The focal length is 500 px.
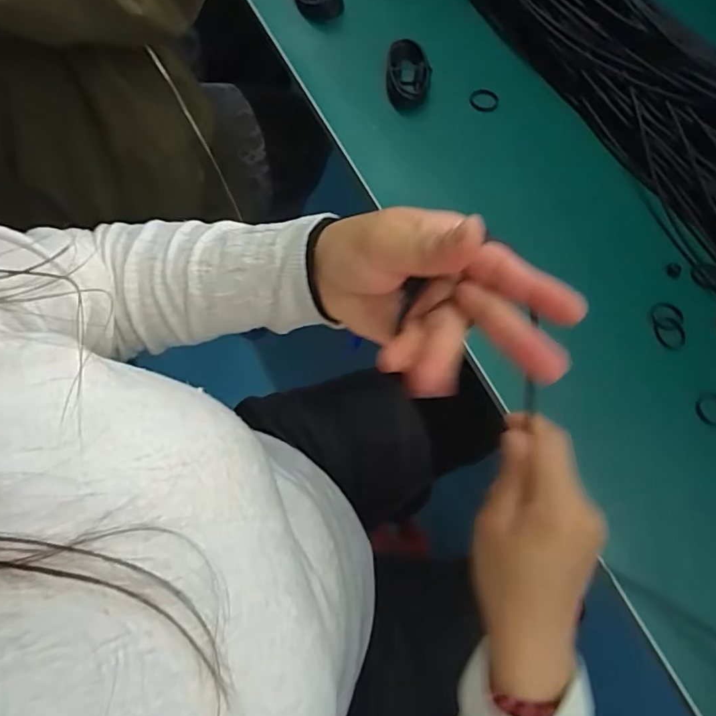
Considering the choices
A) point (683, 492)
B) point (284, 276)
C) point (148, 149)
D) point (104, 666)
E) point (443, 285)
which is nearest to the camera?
point (104, 666)

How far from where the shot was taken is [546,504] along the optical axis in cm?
26.1

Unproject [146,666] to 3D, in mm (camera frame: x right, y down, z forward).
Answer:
(-71, 105, 193)

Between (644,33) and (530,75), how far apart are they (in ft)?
0.348

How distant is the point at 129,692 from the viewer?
189 mm

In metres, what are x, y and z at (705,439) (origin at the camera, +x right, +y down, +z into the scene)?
(0.275, 0.063, 0.375)

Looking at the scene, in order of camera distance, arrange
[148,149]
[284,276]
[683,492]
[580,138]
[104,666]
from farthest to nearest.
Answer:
[148,149]
[580,138]
[683,492]
[284,276]
[104,666]

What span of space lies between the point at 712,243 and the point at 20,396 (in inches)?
19.90

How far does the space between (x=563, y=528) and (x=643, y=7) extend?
443 mm

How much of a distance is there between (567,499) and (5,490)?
244 mm

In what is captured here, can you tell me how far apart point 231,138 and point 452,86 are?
293 mm

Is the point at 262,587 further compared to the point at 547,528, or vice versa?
the point at 547,528

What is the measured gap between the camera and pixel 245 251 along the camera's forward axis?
0.305 m

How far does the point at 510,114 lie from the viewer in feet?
1.525

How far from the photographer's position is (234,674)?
20.0 cm

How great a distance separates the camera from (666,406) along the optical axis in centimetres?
38.2

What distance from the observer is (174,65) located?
1.776 feet

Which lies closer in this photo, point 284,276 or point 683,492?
point 284,276

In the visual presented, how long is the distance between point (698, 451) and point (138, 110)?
0.627 m

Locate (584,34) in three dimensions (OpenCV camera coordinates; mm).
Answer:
(212, -303, 424)

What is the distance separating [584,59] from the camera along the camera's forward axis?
433 mm

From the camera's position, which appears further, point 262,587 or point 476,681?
point 476,681

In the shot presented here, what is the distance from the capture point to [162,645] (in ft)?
0.645
